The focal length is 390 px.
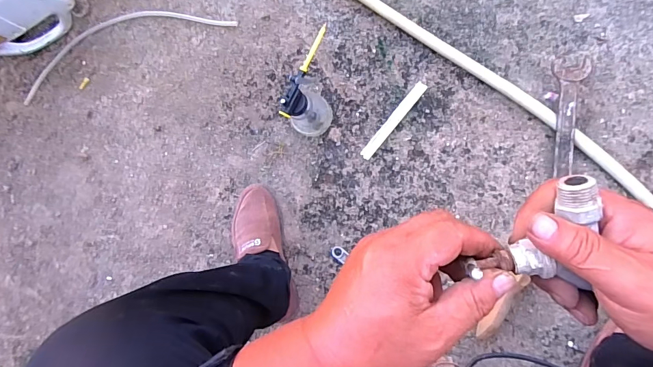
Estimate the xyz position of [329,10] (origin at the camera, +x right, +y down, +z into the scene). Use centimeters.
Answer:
(0.7, -33.6, 75.1)

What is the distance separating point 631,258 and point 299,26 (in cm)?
69.4

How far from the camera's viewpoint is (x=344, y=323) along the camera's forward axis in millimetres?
236

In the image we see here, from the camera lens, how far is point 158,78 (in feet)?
2.726

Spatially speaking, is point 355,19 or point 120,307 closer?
point 120,307

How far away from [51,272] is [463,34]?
1.057 meters

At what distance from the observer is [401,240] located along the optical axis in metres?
0.243

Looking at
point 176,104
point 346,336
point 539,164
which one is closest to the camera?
point 346,336

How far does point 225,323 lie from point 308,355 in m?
0.256

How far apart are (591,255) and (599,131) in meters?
0.548

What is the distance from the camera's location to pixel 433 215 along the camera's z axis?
0.868 feet

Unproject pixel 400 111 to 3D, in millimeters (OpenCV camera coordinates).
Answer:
(137, -134, 723)

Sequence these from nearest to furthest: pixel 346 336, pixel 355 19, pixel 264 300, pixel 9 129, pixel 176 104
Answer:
pixel 346 336 → pixel 264 300 → pixel 355 19 → pixel 176 104 → pixel 9 129

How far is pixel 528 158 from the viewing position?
26.33 inches

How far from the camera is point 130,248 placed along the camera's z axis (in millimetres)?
876

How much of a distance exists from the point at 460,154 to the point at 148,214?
0.664 meters

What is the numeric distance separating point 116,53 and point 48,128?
0.785ft

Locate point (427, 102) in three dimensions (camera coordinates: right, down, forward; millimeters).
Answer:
(186, -149, 713)

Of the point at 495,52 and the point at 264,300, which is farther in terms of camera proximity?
the point at 495,52

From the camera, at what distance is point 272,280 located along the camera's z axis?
626mm

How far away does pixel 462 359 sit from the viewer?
68.8 cm

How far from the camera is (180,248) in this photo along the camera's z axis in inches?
33.29

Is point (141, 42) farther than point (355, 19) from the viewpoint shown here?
Yes
